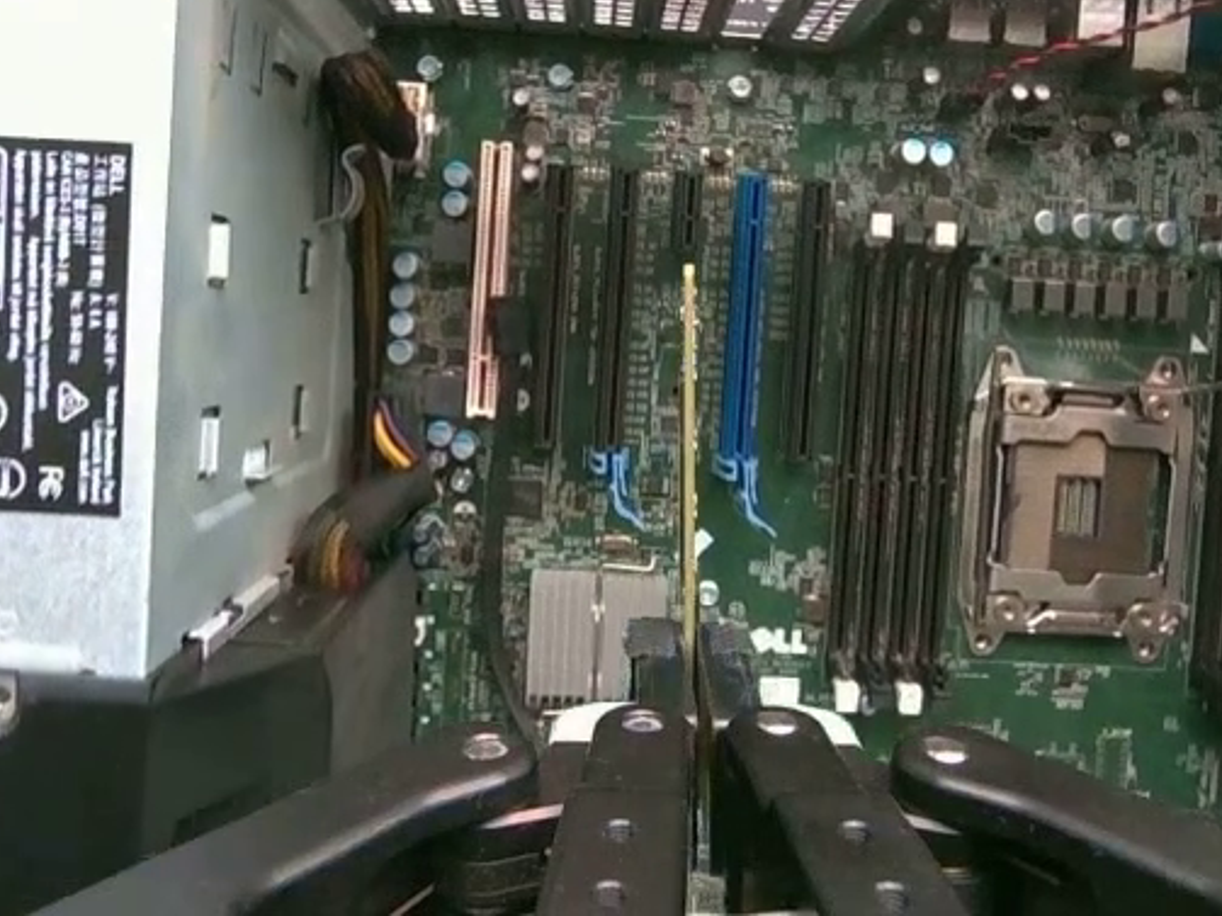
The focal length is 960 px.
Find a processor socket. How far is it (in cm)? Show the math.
Location: (1077, 465)
Opposite edges: (1069, 635), (1084, 385)
Size in the image = √((1084 - 1069)² + (635 - 385)²) = 250 px
True size ≈ 8.2 cm
Depth = focal length · true size / size in the image = 960 · 8.2 / 250 = 31.5 cm
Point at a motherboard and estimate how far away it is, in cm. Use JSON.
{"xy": [980, 278], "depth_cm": 31.3}
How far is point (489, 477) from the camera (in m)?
0.30
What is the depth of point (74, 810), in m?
0.16
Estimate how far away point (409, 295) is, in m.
0.30
